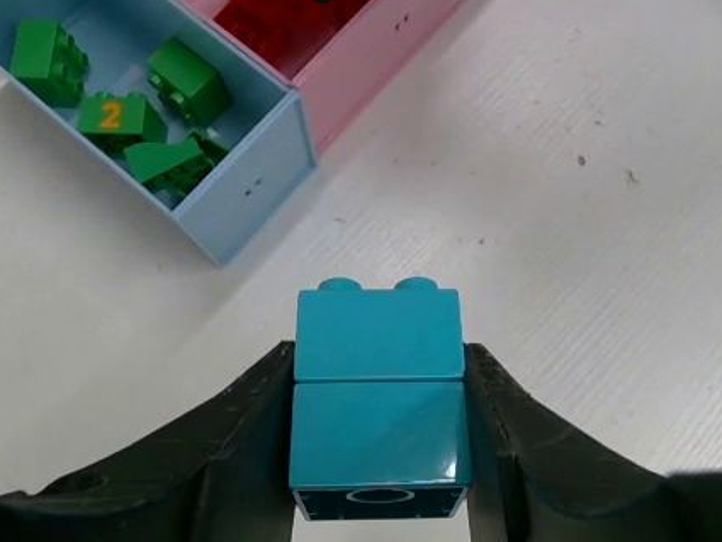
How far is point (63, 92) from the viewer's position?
0.353m

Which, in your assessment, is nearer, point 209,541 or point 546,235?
point 209,541

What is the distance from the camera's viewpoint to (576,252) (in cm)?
33.4

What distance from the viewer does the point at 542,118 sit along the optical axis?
1.165 feet

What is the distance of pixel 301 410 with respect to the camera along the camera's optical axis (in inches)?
4.66

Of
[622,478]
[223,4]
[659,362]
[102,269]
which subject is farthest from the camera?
[223,4]

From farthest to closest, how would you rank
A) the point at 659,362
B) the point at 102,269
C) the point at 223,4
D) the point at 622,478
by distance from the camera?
the point at 223,4 > the point at 102,269 > the point at 659,362 > the point at 622,478

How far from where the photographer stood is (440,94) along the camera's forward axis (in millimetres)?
362

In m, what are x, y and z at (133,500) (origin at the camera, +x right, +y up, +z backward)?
(-0.022, -0.023, -0.066)

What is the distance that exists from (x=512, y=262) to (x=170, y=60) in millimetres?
197

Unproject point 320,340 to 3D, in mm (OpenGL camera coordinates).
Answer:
(-7, -13, -125)

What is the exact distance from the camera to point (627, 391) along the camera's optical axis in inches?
12.38

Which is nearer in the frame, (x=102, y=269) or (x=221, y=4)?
(x=102, y=269)

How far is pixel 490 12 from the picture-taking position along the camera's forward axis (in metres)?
0.374

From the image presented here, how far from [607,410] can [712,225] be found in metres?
0.114

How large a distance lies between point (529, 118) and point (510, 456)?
11.91 inches

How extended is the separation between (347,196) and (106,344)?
0.463 ft

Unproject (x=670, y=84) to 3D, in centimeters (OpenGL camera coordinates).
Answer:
(17.1, 10.3, -35.6)

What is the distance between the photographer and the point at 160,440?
92 millimetres

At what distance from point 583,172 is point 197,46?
0.204 metres

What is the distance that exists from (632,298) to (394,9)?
0.599 feet

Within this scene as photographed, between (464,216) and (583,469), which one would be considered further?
(464,216)

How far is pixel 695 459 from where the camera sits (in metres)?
0.304
